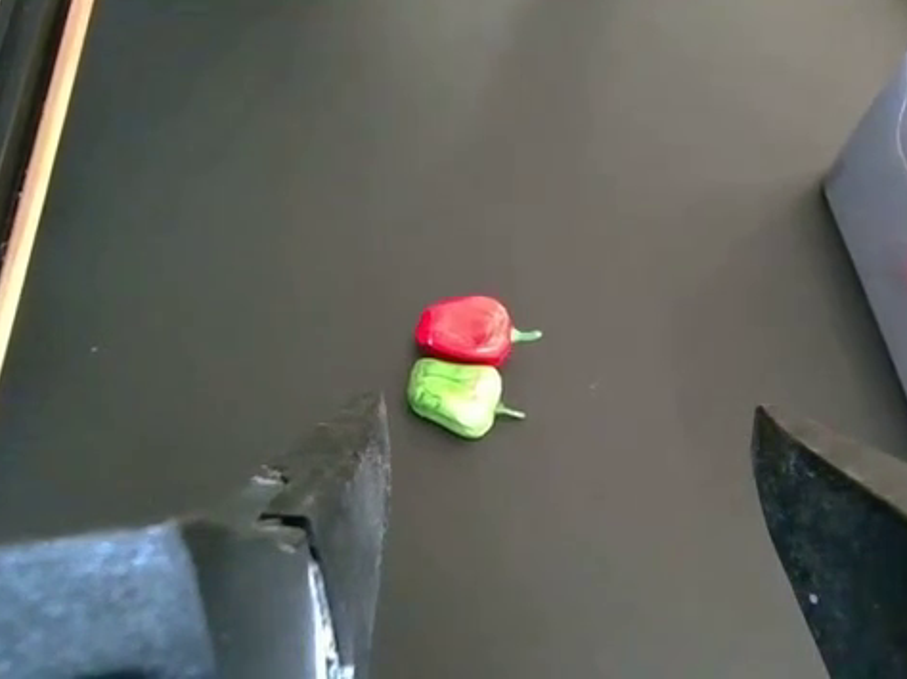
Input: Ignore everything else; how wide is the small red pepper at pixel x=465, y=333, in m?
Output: Maybe 0.027m.
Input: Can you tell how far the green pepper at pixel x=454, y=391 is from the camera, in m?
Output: It's about 0.242m away.
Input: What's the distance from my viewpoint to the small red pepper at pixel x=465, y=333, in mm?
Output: Approximately 250mm.
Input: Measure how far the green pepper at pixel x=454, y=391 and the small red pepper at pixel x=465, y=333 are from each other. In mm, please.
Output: Best guess: 24mm.
